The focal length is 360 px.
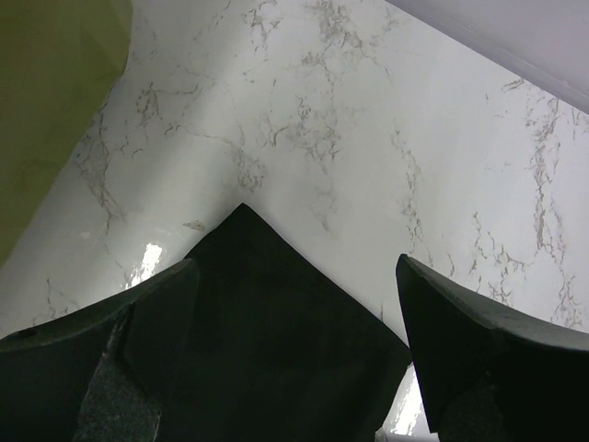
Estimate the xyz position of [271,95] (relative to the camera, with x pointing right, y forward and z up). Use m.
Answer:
(-0.016, 0.210, 0.074)

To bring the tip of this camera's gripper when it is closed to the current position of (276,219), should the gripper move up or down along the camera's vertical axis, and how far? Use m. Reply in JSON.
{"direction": "up", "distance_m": 0.020}

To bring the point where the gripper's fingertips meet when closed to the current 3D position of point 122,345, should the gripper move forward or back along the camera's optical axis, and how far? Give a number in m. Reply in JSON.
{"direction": "back", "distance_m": 0.063}

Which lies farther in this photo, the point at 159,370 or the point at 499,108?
the point at 499,108

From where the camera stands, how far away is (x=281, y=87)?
0.693ft

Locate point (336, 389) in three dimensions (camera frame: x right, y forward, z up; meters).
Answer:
(0.022, 0.216, -0.100)

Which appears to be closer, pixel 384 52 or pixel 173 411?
pixel 173 411

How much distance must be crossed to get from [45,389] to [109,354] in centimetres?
1.9

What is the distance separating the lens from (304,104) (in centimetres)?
21.4

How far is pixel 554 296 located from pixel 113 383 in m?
0.278

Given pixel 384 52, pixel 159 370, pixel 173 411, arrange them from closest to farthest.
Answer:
pixel 159 370
pixel 173 411
pixel 384 52

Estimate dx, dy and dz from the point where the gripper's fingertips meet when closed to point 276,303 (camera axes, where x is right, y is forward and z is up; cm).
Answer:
(-1.2, 6.1, -2.9)

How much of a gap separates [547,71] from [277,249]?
0.697ft

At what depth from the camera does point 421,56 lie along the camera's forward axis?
0.226 metres

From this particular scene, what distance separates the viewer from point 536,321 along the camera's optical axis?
8.4cm

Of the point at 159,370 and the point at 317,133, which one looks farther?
the point at 317,133

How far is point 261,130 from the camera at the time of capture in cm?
21.0

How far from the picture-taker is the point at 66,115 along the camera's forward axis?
155 millimetres

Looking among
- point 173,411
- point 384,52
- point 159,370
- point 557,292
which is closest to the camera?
point 159,370

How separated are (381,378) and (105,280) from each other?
171mm

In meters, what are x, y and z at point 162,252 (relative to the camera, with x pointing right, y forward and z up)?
(-0.077, 0.202, -0.017)

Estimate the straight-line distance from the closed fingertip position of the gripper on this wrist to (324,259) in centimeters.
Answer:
7.2

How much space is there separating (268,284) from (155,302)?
10.8 centimetres

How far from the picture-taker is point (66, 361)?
2.60 inches

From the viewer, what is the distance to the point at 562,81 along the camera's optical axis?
24.0 centimetres

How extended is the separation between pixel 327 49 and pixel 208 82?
0.073 meters

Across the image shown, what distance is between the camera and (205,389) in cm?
20.1
